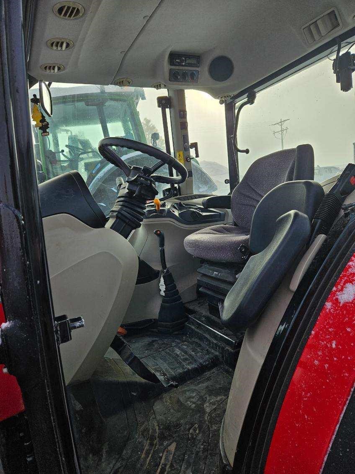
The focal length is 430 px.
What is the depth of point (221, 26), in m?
2.107
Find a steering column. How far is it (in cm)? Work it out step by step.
Pixel: (136, 182)
Edges: (126, 238), (145, 143)
Apparent size = sqrt((145 - 126)^2 + (238 - 143)^2) = 97 px
True size ≈ 39.6 cm
Distance = focal length * true size / apparent size = 430 * 39.6 / 97 = 175.5 cm
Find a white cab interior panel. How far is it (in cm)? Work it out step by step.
Pixel: (88, 288)
Edges: (84, 224), (90, 376)
Apparent size = sqrt((90 - 84)^2 + (376 - 224)^2) = 152 px
True size ≈ 52.8 cm
Distance = focal length * true size / apparent size = 430 * 52.8 / 152 = 149.4 cm
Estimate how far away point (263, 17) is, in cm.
203.3
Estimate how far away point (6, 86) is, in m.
0.800
